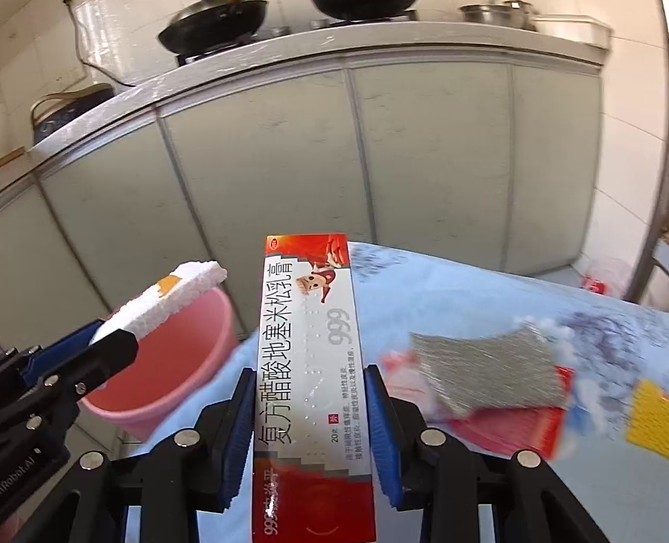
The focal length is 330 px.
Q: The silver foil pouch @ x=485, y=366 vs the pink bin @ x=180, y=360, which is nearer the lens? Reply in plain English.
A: Should be the silver foil pouch.
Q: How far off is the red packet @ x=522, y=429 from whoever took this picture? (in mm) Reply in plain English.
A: Roughly 193 mm from the viewpoint.
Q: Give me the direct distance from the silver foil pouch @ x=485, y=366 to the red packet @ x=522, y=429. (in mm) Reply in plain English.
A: Just about 59 mm.
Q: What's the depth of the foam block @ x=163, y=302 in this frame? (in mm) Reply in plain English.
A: 148 mm.
